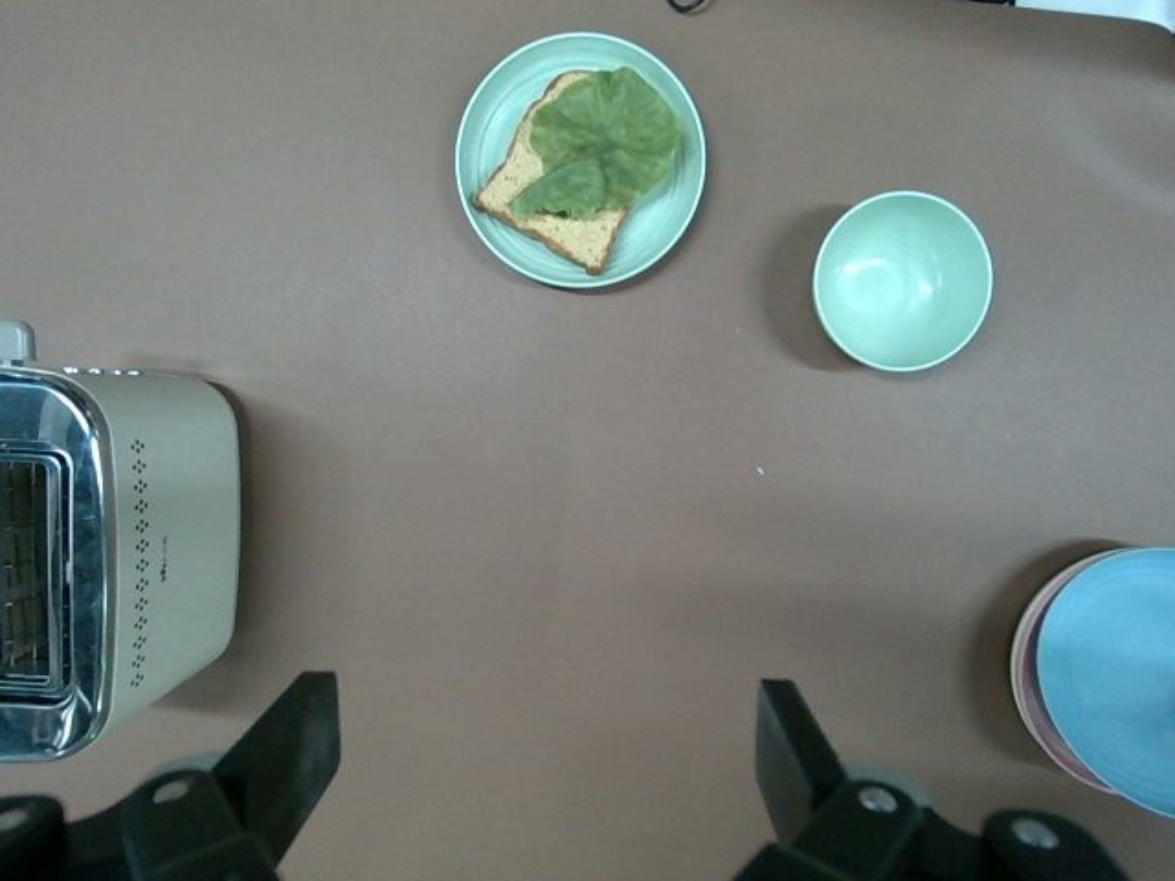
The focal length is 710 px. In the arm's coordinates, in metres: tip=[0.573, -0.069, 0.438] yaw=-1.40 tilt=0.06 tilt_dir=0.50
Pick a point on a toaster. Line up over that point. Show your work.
Toaster: at (120, 459)
Where the gripper would land: (592, 504)
Error right in the picture ≈ -0.295 m
Error up in the picture ≈ 0.052 m
Picture right, in the arm's axes = (cos(yaw), sin(yaw)) = (cos(-1.40), sin(-1.40)) = (0.170, -0.985)
Picture up, in the arm's axes = (-sin(yaw), cos(yaw)) = (0.985, 0.170)
Move = error right × picture right + error up × picture up = -0.295 × (0.170, -0.985) + 0.052 × (0.985, 0.170) = (0.001, 0.299) m
New position = tip + move = (0.573, -0.069) + (0.001, 0.299) = (0.574, 0.230) m
Length of the move = √(0.001² + 0.299²) = 0.299 m
Already lined up (within 0.02 m)? 0.299 ≥ 0.02, so no
